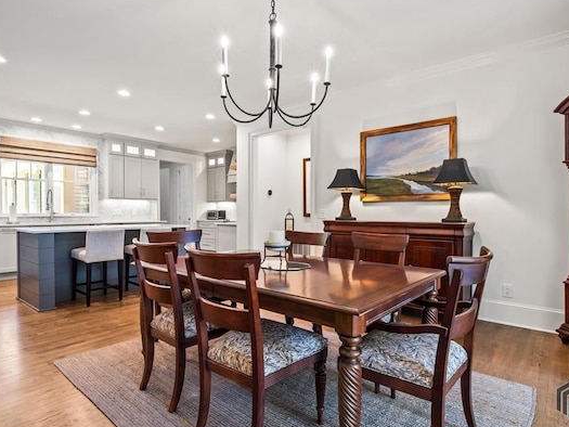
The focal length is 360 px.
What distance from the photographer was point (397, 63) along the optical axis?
3585 millimetres

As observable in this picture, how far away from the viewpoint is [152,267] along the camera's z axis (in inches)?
87.0

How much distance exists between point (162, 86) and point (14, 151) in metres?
3.45

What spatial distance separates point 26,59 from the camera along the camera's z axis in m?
3.60

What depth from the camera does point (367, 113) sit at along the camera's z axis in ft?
13.8

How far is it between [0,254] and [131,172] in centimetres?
257

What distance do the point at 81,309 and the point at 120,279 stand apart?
1.60 feet

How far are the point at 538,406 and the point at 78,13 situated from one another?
3.95 meters

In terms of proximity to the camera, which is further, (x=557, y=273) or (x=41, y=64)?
(x=41, y=64)

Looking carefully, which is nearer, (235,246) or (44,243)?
(44,243)

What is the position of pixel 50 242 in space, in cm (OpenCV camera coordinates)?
(-253, 31, 398)

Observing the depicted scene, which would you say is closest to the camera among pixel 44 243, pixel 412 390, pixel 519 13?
pixel 412 390

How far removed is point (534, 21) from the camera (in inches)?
109

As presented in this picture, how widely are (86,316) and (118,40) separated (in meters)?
2.65

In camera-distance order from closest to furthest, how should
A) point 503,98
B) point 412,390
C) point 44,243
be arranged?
point 412,390 → point 503,98 → point 44,243

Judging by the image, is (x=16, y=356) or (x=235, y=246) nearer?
(x=16, y=356)

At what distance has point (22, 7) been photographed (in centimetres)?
269

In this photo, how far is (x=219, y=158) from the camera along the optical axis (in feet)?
27.8

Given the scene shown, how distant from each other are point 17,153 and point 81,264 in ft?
9.91

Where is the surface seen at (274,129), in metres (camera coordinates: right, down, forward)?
(-0.13, -1.21, 5.19)

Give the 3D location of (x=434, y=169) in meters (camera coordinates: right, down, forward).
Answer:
(1.55, -0.45, 3.66)

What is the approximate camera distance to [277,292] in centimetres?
155

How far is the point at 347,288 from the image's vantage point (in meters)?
1.62
